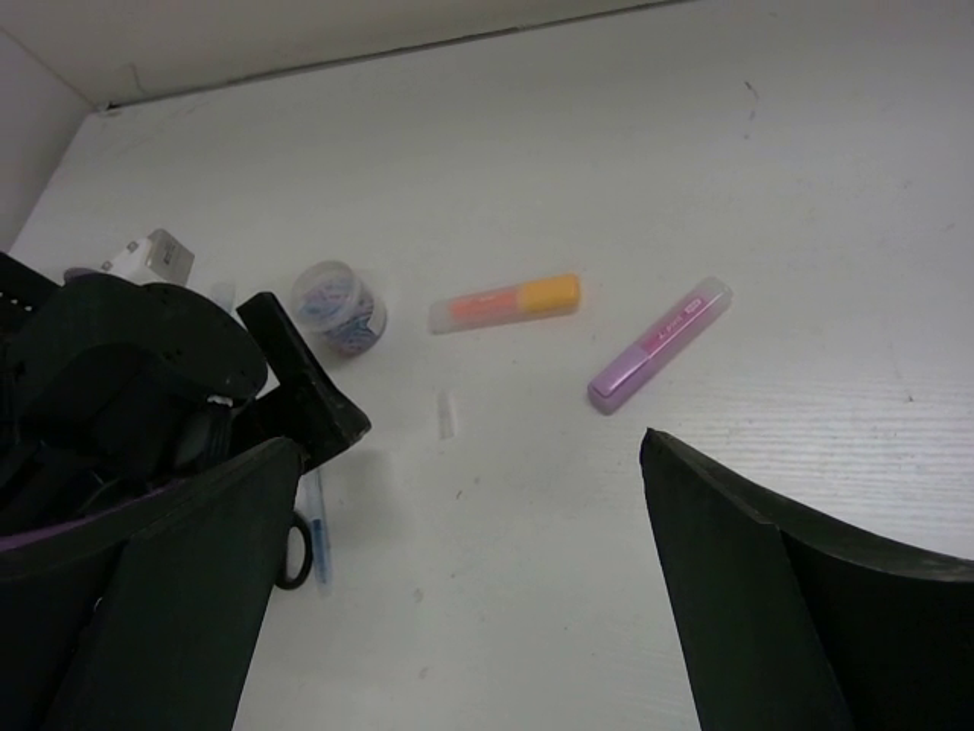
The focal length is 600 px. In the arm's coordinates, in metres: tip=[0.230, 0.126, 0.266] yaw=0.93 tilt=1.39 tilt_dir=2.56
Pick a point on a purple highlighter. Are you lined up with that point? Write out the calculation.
Purple highlighter: at (691, 316)
Spot straight below the gripper: (615, 594)
Error right in the picture ≈ 0.072 m
Error up in the picture ≈ 0.170 m
Picture right, in the arm's axes = (cos(yaw), sin(yaw)) = (cos(0.93), sin(0.93)) = (0.598, 0.802)
Picture up, in the arm's axes = (-sin(yaw), cos(yaw)) = (-0.802, 0.598)
Move = error right × picture right + error up × picture up = 0.072 × (0.598, 0.802) + 0.170 × (-0.802, 0.598) = (-0.093, 0.159) m
Goal = tip + move = (0.230, 0.126) + (-0.093, 0.159) = (0.137, 0.285) m
Length of the move = √((-0.093)² + 0.159²) = 0.184 m
Lined up (within 0.02 m)? 0.184 ≥ 0.02, so no
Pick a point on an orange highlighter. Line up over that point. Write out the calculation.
Orange highlighter: at (542, 297)
Spot straight below the gripper: (615, 594)
Error right in the picture ≈ -0.027 m
Error up in the picture ≈ 0.203 m
Picture right, in the arm's axes = (cos(yaw), sin(yaw)) = (cos(0.93), sin(0.93)) = (0.598, 0.802)
Picture up, in the arm's axes = (-sin(yaw), cos(yaw)) = (-0.802, 0.598)
Move = error right × picture right + error up × picture up = -0.027 × (0.598, 0.802) + 0.203 × (-0.802, 0.598) = (-0.179, 0.100) m
Goal = tip + move = (0.230, 0.126) + (-0.179, 0.100) = (0.051, 0.226) m
Length of the move = √((-0.179)² + 0.100²) = 0.205 m
Lined up to begin with (within 0.02 m)? 0.205 ≥ 0.02, so no
